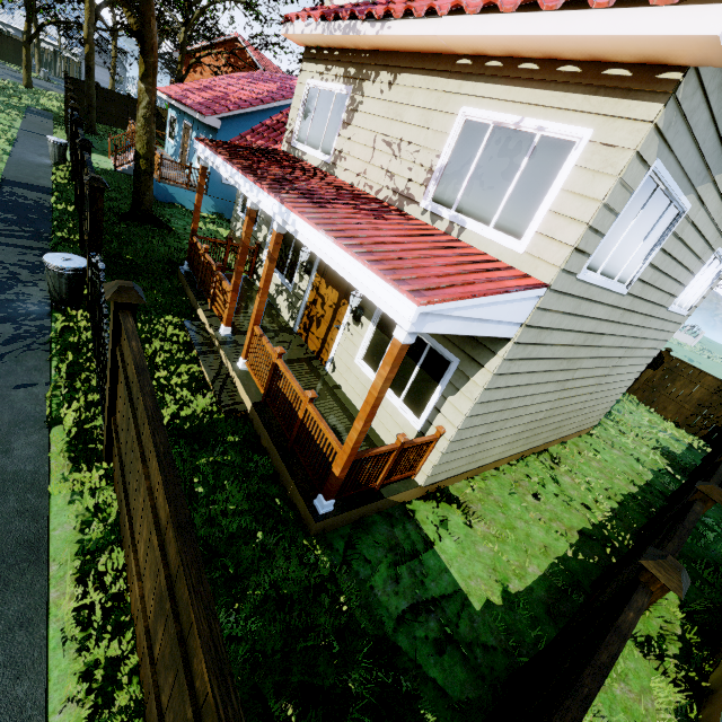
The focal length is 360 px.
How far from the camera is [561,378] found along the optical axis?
648cm

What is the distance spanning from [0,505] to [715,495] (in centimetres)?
847

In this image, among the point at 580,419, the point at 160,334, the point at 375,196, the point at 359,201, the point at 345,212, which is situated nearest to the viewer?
the point at 345,212

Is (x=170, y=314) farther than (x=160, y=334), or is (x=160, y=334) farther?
(x=170, y=314)

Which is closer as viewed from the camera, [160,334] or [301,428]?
[301,428]

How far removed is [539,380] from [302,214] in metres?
4.49

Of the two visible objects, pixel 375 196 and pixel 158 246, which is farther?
pixel 158 246

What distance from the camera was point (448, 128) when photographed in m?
5.30

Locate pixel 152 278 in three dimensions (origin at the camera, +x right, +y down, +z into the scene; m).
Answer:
(-5.27, -2.10, 9.14)

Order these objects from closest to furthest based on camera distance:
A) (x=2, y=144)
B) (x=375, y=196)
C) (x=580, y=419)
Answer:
(x=375, y=196) < (x=580, y=419) < (x=2, y=144)

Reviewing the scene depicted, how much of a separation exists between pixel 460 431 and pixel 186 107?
745 inches

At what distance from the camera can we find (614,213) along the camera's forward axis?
161 inches

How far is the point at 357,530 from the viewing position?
16.8ft

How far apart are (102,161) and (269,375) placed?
742 inches

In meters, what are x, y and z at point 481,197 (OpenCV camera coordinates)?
(1.66, -2.25, 4.98)

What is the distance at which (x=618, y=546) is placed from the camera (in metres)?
6.94

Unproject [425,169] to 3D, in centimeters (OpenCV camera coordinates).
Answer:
(102, -299, 565)

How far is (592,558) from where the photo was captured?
251 inches

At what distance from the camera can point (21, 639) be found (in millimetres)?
3102

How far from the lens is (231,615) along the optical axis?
143 inches

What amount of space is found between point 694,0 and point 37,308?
13.5m

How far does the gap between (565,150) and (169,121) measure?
24.8 meters

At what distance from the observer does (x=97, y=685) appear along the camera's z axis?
303 cm
